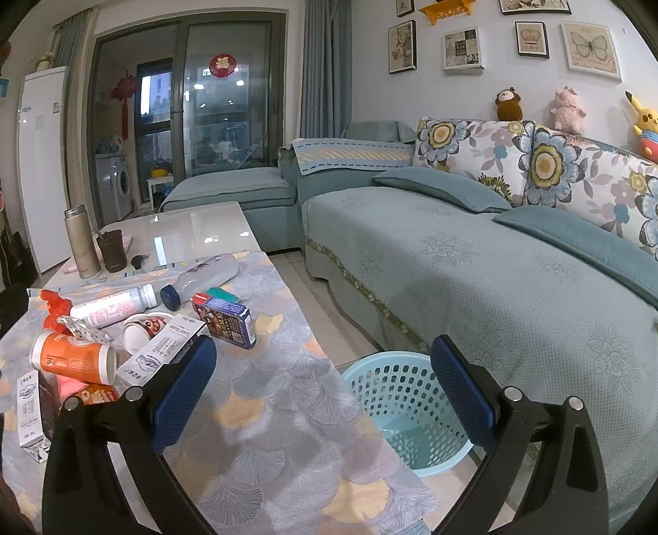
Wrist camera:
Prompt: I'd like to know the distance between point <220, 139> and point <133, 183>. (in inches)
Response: about 70.4 inches

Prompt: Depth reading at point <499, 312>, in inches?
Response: about 15.2 inches

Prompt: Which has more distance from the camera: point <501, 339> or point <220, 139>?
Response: point <220, 139>

